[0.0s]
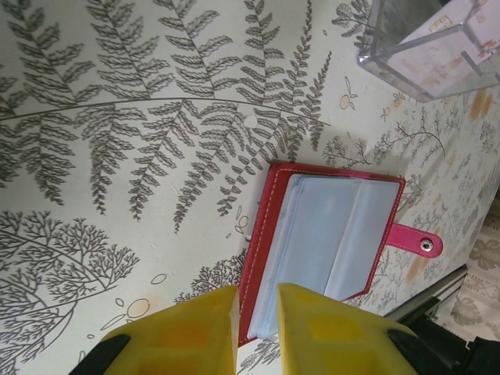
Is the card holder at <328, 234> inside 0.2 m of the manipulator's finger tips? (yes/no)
yes

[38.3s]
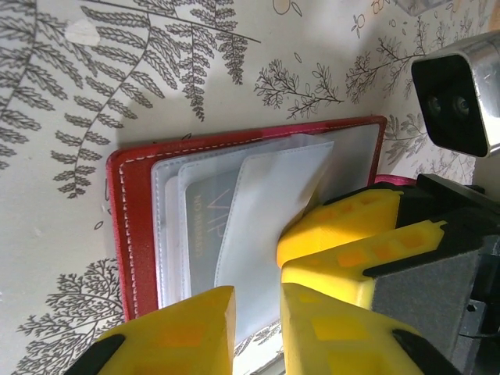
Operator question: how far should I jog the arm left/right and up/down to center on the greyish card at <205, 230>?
0.020 m left, 0.007 m up

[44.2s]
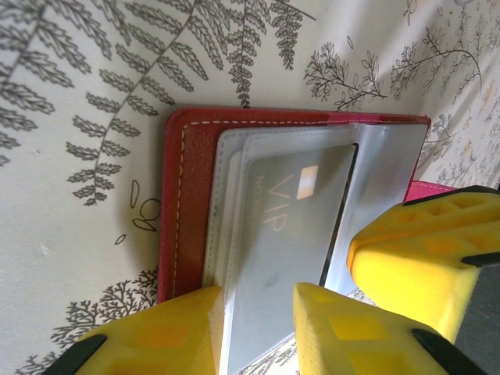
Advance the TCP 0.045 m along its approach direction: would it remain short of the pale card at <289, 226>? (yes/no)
no

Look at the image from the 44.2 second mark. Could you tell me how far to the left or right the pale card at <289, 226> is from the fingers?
0.011 m right

